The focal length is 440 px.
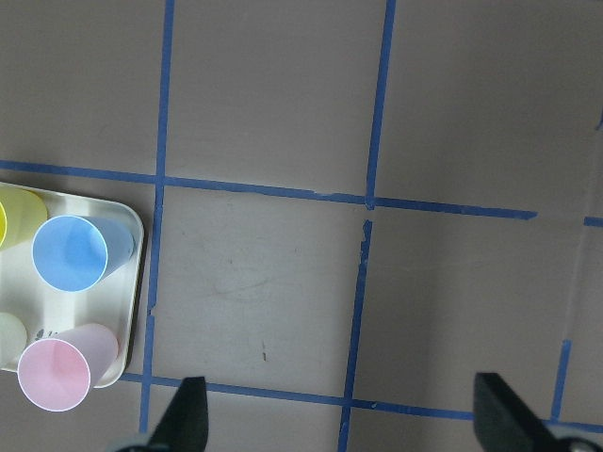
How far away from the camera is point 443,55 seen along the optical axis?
0.47 meters

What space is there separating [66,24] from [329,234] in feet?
1.24

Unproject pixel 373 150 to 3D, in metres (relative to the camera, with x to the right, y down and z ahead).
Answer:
(0.077, -0.086, 0.485)

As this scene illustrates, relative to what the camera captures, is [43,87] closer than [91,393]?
Yes

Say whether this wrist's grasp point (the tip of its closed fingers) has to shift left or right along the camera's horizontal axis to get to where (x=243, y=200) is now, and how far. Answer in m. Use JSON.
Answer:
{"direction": "left", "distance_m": 0.081}

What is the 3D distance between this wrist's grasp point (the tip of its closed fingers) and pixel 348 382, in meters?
0.38

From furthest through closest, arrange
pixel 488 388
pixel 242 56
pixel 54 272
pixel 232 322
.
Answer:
pixel 232 322
pixel 242 56
pixel 54 272
pixel 488 388

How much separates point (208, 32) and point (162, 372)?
396 mm

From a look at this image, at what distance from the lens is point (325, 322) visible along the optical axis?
0.51 m

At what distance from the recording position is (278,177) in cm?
49.3

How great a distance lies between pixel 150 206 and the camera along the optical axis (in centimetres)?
50.3

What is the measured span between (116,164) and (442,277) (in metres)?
0.39

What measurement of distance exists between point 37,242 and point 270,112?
0.27 meters

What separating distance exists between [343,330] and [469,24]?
1.198 feet

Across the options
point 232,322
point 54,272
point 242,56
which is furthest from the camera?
point 232,322

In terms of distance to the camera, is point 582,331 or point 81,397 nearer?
point 81,397

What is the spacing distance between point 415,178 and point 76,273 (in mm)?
380

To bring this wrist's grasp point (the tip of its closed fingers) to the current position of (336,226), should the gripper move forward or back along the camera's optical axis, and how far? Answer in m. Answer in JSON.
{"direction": "forward", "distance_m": 0.335}

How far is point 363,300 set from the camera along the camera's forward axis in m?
0.50

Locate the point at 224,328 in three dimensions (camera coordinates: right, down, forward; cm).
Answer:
(-9.3, 11.8, 51.3)

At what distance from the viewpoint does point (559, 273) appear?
0.49 m

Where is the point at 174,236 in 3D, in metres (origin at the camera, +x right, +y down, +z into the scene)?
(-0.150, 0.010, 0.505)

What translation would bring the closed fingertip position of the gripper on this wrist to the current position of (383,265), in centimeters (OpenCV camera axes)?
(7.8, -1.5, 33.7)

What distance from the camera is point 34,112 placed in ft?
1.63

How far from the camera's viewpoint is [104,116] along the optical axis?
1.624 feet

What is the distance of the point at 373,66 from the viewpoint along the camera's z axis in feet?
1.56

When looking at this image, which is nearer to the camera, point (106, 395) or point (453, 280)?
point (453, 280)
